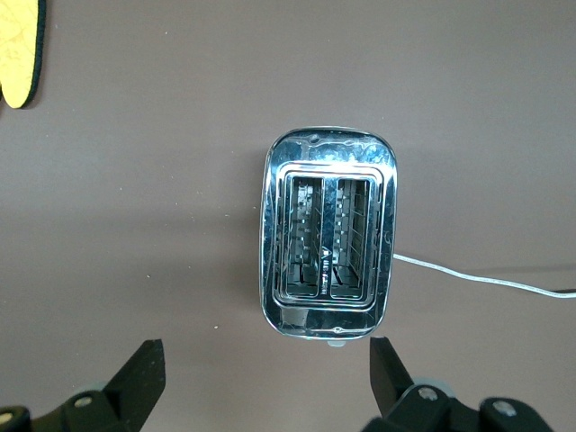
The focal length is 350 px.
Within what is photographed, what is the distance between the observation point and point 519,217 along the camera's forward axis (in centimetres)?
56.9

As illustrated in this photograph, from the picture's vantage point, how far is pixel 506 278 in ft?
1.906

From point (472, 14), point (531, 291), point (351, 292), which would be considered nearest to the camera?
point (351, 292)

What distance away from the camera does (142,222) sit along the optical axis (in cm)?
58.4

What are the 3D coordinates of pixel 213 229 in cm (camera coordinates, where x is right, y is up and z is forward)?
(-12.8, -2.1, 58.3)

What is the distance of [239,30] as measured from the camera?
1.791ft

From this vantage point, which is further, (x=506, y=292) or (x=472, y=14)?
(x=506, y=292)

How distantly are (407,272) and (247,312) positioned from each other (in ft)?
0.921

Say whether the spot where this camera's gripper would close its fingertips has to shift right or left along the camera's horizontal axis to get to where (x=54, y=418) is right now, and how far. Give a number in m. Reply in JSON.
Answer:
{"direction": "left", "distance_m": 0.059}

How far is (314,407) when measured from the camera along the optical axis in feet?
2.024

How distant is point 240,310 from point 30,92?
493 millimetres

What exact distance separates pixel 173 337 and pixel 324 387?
0.920 ft

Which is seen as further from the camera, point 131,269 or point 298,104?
point 131,269

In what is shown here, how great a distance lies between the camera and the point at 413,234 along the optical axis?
576mm

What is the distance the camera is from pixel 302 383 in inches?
24.11

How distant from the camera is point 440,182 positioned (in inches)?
22.27

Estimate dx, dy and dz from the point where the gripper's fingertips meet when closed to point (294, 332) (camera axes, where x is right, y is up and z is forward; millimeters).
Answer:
(16, -77, 250)

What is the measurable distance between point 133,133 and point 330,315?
426 mm

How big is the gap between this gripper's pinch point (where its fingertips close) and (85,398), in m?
0.078

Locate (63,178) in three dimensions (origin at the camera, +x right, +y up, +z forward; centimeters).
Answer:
(-37.9, 6.5, 57.7)

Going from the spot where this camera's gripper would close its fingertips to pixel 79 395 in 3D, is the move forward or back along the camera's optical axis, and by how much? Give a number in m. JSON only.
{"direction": "back", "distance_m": 0.058}

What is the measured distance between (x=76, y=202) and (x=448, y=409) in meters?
0.635

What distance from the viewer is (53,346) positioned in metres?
0.612

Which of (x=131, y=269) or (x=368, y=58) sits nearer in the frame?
(x=368, y=58)

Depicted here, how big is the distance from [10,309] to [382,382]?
0.714 meters

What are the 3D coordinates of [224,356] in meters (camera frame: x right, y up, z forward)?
(-0.115, -0.245, 0.610)

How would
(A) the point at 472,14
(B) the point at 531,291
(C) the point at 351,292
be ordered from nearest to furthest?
(C) the point at 351,292 < (A) the point at 472,14 < (B) the point at 531,291
